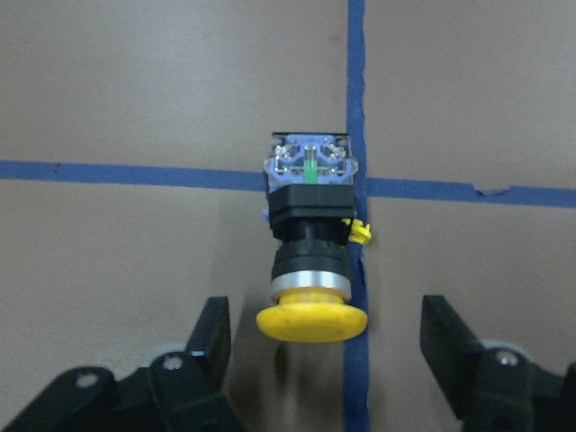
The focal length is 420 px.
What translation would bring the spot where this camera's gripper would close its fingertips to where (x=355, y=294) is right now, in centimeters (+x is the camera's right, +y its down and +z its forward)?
(1.3, -0.6, 1.4)

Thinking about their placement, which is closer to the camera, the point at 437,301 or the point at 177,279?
the point at 437,301

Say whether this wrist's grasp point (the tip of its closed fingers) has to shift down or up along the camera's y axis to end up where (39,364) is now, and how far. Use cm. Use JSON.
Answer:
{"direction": "down", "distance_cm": 1.9}

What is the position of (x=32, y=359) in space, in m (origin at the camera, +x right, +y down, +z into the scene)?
(-0.101, 0.056, 0.161)

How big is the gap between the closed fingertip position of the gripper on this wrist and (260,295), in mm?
30

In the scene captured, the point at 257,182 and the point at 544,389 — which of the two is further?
the point at 257,182

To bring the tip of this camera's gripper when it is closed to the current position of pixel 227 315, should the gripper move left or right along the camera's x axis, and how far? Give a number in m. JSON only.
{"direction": "left", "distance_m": 0.034}

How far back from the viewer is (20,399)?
155 mm

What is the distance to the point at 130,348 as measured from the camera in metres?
0.163

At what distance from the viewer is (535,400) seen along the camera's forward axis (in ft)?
0.321

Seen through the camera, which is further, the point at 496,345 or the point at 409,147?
the point at 409,147

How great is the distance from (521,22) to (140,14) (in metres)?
0.220

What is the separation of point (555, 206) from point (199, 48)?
19.6cm

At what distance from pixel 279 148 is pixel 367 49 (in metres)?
0.100

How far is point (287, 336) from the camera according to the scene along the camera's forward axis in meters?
0.148

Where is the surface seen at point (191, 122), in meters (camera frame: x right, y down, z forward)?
(-0.052, -0.046, 0.209)

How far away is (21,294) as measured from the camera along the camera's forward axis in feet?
0.563

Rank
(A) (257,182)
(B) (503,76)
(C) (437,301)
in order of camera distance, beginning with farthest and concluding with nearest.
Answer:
1. (B) (503,76)
2. (A) (257,182)
3. (C) (437,301)

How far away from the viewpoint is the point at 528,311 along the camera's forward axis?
0.171m

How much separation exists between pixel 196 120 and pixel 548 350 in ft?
0.607

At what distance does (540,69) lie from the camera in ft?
0.746

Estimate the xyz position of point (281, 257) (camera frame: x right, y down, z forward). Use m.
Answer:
(-0.005, 0.016, 0.154)

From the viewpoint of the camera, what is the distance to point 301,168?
167 mm

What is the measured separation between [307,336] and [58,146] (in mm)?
151

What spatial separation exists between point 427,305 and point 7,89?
0.229 m

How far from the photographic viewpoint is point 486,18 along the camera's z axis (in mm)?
244

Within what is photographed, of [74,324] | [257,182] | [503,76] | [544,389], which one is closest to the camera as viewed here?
[544,389]
